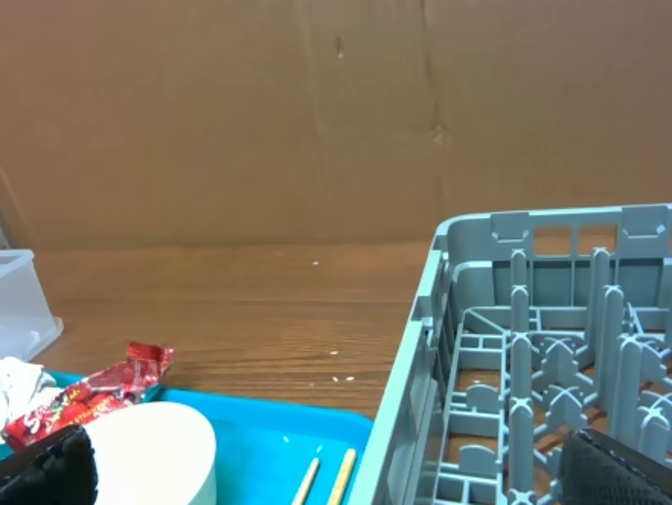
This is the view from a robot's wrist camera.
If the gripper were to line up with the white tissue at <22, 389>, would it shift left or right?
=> Left.
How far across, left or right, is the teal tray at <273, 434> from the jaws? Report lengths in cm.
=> 4 cm to the left.
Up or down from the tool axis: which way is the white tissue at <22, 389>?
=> Down.
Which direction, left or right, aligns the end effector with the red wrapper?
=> Left.
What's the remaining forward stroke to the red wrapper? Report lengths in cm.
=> ~26 cm.
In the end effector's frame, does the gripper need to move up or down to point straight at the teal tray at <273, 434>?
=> Down.
